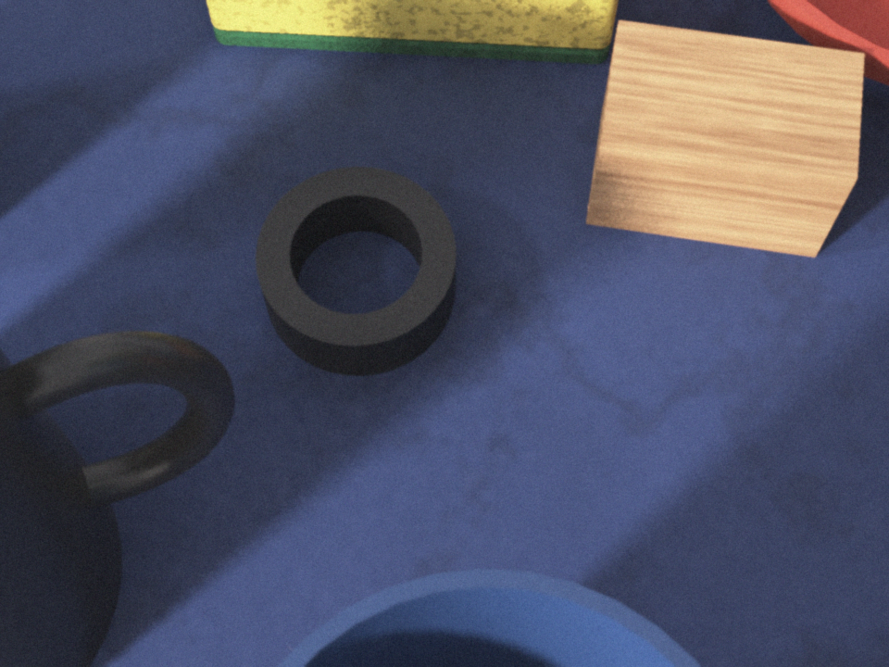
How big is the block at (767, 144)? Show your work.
Physical span ~ 6.0 cm
Endpoints: (601, 121), (858, 158)
Span in the image = sqrt((858 - 601)**2 + (158 - 121)**2) = 260 px
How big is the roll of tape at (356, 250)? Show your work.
Physical span ~ 5.2 cm
Endpoints: (356, 167), (356, 375)
Span in the image = 375 - 167 = 208 px
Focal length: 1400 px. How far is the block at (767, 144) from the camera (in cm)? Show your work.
Distance = focal length * physical span / span in the image = 1400 * 6.0 / 260 = 32.3 cm
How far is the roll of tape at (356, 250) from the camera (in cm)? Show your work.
Distance = focal length * physical span / span in the image = 1400 * 5.2 / 208 = 35.0 cm
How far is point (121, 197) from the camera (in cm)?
36.5
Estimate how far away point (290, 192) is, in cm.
34.3
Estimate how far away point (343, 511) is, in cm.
33.1
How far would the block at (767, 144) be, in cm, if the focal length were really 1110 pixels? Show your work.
Distance = focal length * physical span / span in the image = 1110 * 6.0 / 260 = 25.6 cm
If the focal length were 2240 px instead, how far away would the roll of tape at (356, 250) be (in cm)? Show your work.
Distance = focal length * physical span / span in the image = 2240 * 5.2 / 208 = 56.0 cm
